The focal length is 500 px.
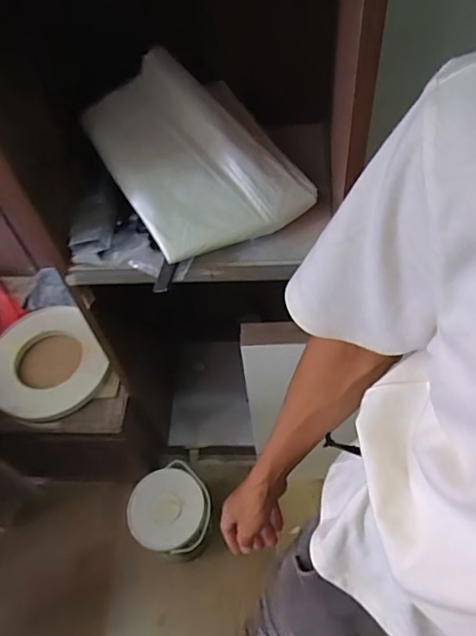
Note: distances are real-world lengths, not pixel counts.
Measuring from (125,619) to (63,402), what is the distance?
67.6 centimetres

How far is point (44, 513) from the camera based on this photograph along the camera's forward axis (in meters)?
1.400

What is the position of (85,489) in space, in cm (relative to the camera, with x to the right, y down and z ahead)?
(-43.4, 48.7, 147.1)

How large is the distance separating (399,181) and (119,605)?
4.865 ft

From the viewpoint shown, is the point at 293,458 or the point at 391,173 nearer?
the point at 391,173

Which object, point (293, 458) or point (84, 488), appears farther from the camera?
point (84, 488)

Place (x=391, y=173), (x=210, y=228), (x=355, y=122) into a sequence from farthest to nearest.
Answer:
(x=210, y=228), (x=355, y=122), (x=391, y=173)

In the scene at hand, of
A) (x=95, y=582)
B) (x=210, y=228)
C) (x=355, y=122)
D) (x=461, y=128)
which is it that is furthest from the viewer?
(x=95, y=582)

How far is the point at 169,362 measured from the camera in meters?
1.476

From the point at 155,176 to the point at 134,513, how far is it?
0.771 metres

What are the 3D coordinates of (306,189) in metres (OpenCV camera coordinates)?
(0.102, -0.191, 0.735)

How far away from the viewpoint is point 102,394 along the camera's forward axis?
3.697 feet

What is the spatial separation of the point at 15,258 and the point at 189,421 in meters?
0.637

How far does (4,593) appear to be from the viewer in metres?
1.296

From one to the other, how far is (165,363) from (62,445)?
362mm

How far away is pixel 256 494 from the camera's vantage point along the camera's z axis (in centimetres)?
61.1

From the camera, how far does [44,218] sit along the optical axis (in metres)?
0.708

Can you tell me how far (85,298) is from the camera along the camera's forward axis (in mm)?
820

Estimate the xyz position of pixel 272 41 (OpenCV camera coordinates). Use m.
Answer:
(0.049, -0.395, 0.696)

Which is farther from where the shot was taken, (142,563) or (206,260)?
(142,563)

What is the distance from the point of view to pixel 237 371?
5.006 feet

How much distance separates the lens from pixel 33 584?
4.393 feet

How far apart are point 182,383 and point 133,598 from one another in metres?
0.585
